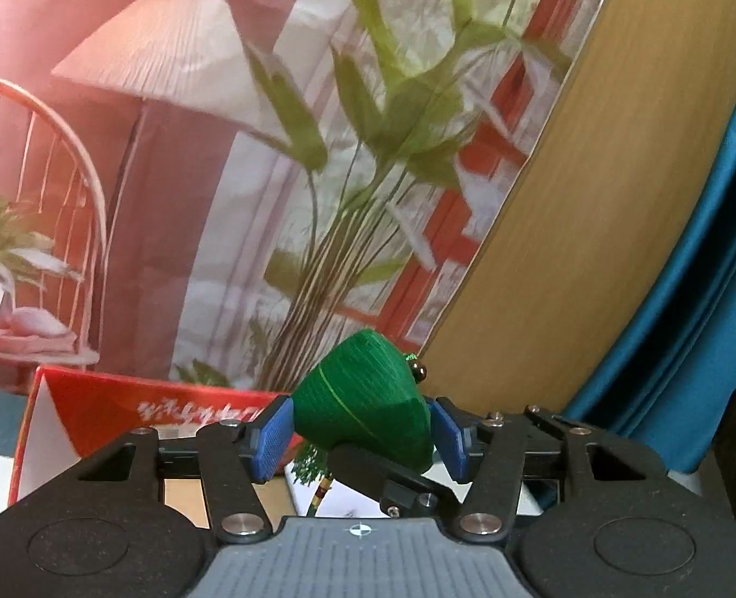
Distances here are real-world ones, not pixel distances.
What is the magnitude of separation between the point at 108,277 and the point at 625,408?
0.765 metres

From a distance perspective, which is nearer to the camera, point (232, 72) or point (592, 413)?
point (232, 72)

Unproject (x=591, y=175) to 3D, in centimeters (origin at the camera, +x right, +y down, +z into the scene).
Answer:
(33.7, -18.8, 52.6)

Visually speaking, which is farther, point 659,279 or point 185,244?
point 659,279

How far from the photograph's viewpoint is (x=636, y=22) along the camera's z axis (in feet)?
1.379

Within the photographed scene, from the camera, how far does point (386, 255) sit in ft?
1.720

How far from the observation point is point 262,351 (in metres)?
0.539

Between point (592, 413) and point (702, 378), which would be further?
point (592, 413)

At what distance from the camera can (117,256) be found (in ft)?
1.282

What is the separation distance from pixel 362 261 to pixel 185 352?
0.860 feet

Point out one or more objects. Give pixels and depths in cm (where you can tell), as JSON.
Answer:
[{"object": "teal curtain", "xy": [720, 296]}, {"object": "green stuffed fabric sachet", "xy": [364, 404]}, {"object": "open red cardboard box", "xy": [99, 420], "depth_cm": 27.0}, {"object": "printed backdrop", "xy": [180, 161], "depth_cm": 36.7}, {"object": "wooden panel", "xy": [612, 215], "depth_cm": 55.0}]

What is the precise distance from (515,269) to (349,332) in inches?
10.43

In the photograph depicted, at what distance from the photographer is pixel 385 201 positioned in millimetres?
479

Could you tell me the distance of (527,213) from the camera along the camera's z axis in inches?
21.63

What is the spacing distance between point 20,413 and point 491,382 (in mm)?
681

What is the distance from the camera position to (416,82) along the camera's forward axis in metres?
0.407

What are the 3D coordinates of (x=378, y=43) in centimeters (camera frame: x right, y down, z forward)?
(1.3, -27.1, 36.9)

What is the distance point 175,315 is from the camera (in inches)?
18.13
